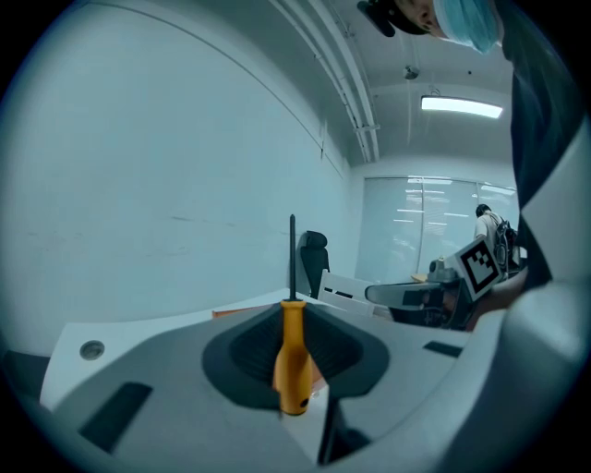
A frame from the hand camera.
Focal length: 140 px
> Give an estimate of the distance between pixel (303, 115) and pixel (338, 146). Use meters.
1.051 meters
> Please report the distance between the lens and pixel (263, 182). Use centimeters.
86.4 centimeters
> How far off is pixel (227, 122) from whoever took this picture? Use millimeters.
592 millimeters
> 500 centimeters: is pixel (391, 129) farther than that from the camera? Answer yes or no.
no
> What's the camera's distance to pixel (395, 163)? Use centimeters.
206.4 centimeters
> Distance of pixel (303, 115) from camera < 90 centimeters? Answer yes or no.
no
